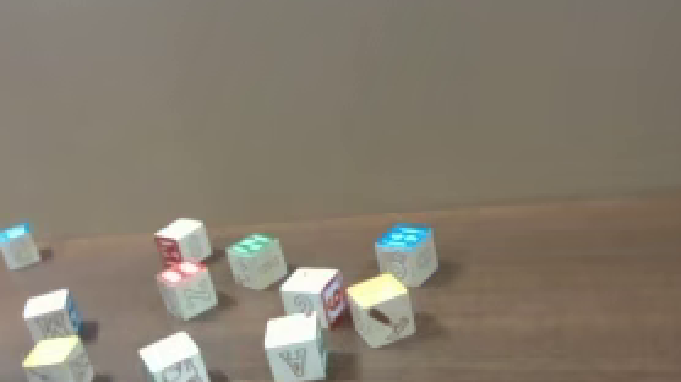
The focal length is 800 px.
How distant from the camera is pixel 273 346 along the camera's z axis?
44.3 centimetres

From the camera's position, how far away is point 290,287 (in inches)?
19.71

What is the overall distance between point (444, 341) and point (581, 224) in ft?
0.529

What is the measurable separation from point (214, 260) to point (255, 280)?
7.5 cm

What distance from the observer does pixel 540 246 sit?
543 mm

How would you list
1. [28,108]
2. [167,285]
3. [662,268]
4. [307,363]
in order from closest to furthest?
1. [307,363]
2. [662,268]
3. [167,285]
4. [28,108]

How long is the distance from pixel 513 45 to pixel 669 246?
176 mm

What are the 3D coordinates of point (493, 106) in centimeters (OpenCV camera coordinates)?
(11.3, -6.2, 59.8)

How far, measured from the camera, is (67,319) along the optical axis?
554 millimetres

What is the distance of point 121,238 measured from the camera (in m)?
0.726

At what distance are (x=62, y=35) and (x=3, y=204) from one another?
7.80 inches

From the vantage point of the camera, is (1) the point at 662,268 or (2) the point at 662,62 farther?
(2) the point at 662,62

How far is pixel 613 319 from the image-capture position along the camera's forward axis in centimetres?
44.4

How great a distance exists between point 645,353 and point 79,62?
50.3 centimetres

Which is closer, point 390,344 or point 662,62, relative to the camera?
point 390,344

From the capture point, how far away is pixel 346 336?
48.7cm

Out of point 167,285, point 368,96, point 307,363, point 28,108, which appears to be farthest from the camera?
point 28,108

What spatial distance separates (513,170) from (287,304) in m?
0.217

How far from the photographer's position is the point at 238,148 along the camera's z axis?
2.200 feet

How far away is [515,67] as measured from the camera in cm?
58.1

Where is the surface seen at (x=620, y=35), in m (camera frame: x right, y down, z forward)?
(0.190, -0.105, 0.552)

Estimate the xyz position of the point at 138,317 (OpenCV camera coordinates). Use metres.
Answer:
(-0.147, 0.092, 0.569)
